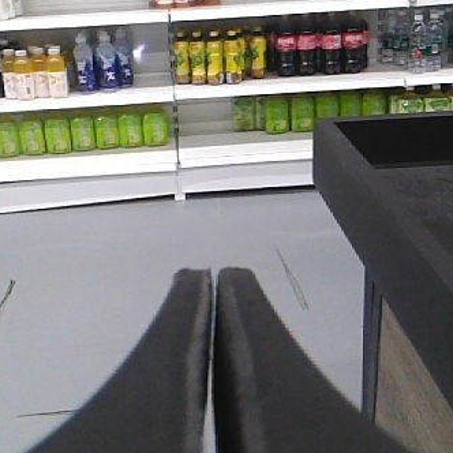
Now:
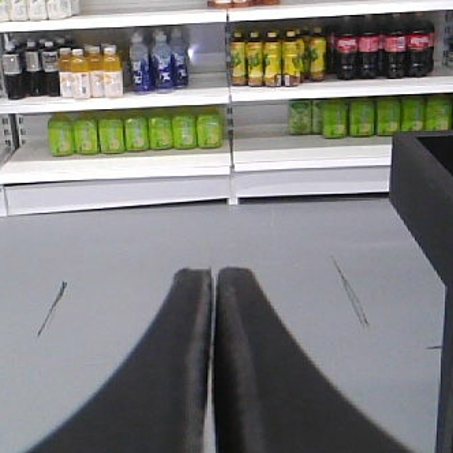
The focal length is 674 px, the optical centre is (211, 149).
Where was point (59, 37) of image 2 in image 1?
[2, 38]
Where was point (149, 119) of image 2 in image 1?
[95, 118]
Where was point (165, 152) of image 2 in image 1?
[112, 150]
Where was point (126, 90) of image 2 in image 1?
[71, 90]
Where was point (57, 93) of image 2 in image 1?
[2, 94]
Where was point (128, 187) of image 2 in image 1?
[76, 186]
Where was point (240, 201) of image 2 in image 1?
[187, 196]
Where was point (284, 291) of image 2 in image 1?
hidden
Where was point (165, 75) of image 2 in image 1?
[110, 75]
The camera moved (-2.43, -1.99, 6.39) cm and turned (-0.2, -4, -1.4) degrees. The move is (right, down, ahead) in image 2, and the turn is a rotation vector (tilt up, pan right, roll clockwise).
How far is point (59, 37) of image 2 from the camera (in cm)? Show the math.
Same point in image 1: (2, 38)
Lens distortion: small
With the camera's turn undone = (2, 38) rotated by (0.2, 4, 1.4) degrees = (55, 33)
Shift in x = 55 - 59 = -4 px, too small to triangulate
Depth by eye ~ 259.4 cm
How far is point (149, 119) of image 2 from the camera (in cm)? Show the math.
Same point in image 1: (95, 118)
Lens distortion: small
With the camera's turn undone = (95, 118) rotated by (0.2, 4, 1.4) degrees = (144, 114)
Shift in x = 144 - 149 = -5 px, too small to triangulate
Depth by eye ~ 262.2 cm
